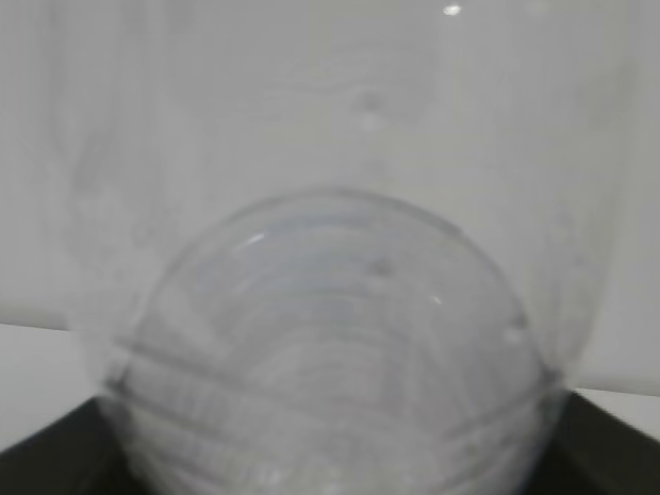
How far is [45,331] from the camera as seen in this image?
411 millimetres

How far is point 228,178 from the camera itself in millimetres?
313

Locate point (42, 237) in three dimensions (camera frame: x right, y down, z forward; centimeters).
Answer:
(-20.8, -0.7, 38.2)

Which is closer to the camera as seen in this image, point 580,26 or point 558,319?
point 580,26

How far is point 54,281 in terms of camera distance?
405 millimetres

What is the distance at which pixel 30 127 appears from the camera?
329mm

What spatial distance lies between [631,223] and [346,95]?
0.189 metres

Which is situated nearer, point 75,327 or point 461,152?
point 461,152

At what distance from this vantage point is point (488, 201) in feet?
1.038

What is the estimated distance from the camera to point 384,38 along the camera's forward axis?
0.282 metres

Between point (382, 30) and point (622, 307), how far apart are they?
243 millimetres

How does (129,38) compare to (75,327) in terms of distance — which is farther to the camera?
(75,327)

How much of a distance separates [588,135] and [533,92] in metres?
0.040

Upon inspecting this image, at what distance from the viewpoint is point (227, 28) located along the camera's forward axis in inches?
11.32

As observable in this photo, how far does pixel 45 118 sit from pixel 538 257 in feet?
1.052

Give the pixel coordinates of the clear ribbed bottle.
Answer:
(332,352)

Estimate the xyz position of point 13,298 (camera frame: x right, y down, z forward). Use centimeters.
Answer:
(-25.2, 4.0, 42.4)

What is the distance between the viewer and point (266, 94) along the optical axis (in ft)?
0.948
